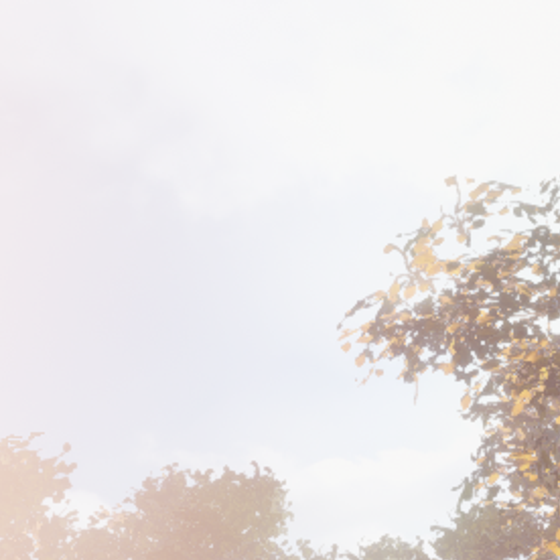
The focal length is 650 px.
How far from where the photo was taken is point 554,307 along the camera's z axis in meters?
30.7

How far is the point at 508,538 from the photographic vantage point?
2090 inches

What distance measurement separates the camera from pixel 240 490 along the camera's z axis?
61.3 m

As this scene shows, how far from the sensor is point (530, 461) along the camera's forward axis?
31.2 metres

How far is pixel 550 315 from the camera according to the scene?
31.5m

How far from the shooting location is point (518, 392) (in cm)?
3338

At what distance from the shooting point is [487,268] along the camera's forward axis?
30677 millimetres

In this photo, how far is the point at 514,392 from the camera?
3343 centimetres

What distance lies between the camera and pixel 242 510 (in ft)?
198
